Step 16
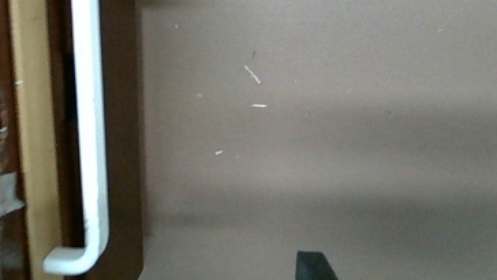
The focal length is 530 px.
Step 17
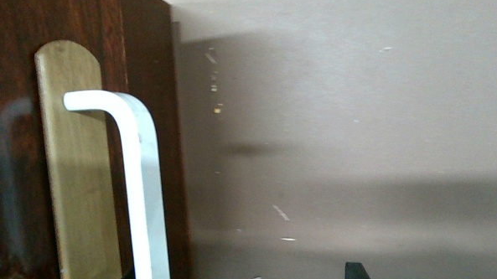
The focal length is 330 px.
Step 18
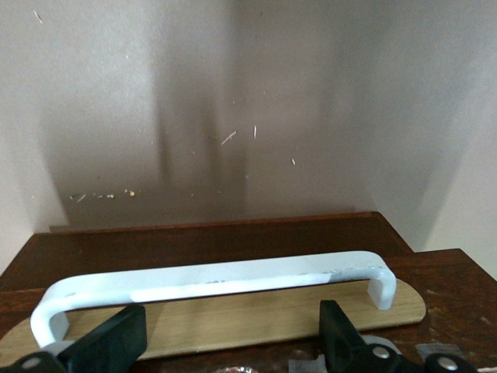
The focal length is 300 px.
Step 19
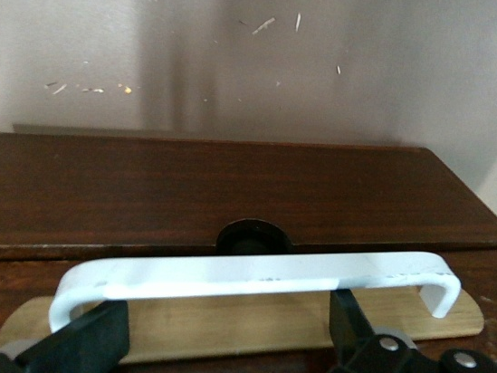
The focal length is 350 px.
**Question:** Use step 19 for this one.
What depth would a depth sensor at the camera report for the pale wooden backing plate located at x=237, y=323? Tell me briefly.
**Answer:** I'd say 0.143 m.

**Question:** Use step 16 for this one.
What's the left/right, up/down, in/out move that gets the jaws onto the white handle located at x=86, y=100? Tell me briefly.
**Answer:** 0.029 m to the left, 0.040 m up and 0.076 m forward to get there.

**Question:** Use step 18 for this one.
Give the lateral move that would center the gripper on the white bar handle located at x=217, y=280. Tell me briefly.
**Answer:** Something like 0.006 m to the left.

